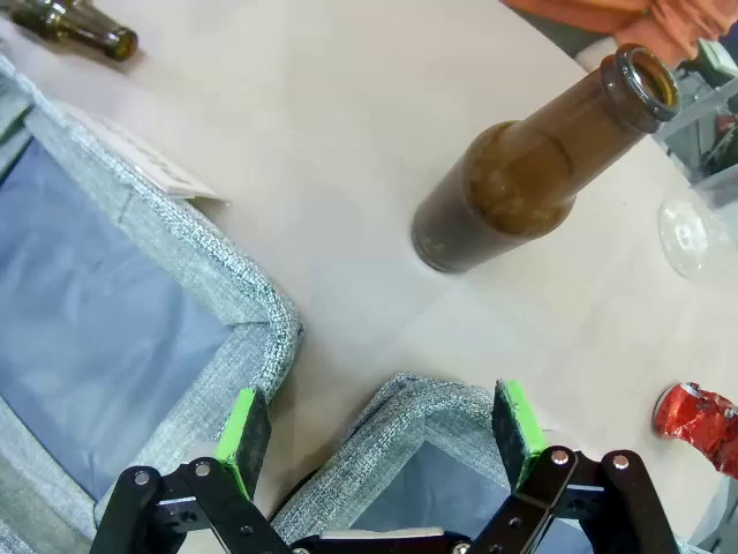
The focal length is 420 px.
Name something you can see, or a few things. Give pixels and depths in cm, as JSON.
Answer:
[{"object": "crushed shiny red can", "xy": [699, 419], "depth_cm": 24.3}]

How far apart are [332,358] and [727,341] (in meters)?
0.380

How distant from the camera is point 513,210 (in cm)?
16.3

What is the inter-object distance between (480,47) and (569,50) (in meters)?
0.137

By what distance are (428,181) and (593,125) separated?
16.5 centimetres

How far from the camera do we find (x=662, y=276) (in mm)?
298

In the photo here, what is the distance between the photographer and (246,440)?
11.4 centimetres

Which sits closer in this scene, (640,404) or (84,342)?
(84,342)

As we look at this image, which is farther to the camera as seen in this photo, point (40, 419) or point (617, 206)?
point (617, 206)

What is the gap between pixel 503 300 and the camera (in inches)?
10.76

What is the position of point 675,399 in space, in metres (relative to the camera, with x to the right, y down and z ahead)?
(0.250, 0.093, 0.269)

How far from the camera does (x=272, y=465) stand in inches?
9.38

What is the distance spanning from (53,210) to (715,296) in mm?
561

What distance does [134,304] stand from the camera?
0.231 meters

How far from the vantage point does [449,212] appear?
0.676 feet

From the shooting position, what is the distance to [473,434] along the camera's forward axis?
0.245 meters

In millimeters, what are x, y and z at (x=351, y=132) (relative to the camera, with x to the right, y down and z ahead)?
(-13, -105, 274)

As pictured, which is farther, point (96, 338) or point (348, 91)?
point (348, 91)
